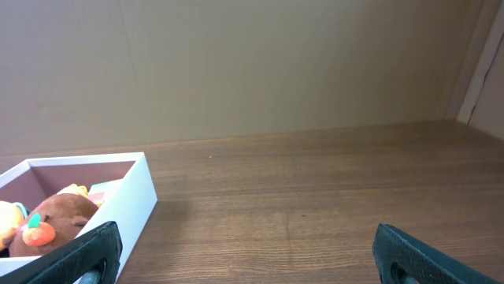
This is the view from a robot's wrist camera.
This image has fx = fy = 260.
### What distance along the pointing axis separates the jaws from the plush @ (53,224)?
0.151 metres or so.

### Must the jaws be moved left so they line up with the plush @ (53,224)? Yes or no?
Yes

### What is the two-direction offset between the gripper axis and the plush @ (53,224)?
Move the gripper 0.227 metres left and 0.137 metres down.

